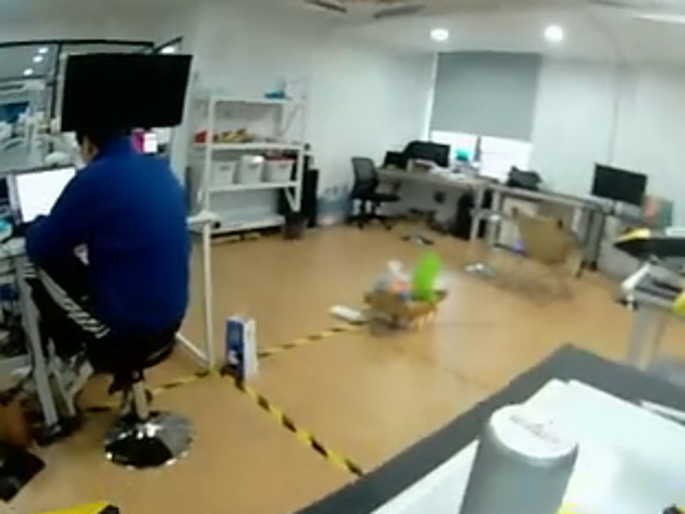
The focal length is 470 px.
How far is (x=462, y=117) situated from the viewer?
580.9cm

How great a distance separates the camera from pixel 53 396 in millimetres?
1639

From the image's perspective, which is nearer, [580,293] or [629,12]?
[629,12]

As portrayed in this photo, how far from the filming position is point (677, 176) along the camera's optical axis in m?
3.906

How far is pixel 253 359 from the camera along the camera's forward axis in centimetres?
209.4

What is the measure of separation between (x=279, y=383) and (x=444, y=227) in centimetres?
399.8

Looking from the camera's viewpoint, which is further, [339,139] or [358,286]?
[339,139]

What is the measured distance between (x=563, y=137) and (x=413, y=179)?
1.868 meters

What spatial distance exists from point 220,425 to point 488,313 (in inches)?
83.15

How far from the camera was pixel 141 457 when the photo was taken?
1.452 m

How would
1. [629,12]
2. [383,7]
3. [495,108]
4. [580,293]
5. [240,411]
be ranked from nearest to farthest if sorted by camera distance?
[240,411] → [629,12] → [580,293] → [383,7] → [495,108]

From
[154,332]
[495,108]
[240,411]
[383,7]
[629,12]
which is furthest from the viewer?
[495,108]

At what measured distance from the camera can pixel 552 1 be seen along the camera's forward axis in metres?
3.357

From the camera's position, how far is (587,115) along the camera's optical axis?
4.567 meters

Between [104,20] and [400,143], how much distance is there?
4235 mm

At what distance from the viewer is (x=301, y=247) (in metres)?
4.609

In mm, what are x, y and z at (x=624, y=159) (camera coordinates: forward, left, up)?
(4318, -3006, 1156)

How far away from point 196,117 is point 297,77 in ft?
4.087

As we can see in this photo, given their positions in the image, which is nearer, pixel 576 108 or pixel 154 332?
pixel 154 332

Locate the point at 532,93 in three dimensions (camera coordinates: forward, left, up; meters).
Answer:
(5.041, -2.212, 2.037)

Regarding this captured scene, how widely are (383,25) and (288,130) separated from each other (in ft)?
5.523

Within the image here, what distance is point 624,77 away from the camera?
4164mm

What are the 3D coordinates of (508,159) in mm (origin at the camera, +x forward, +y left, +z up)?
(5367, -1991, 1238)
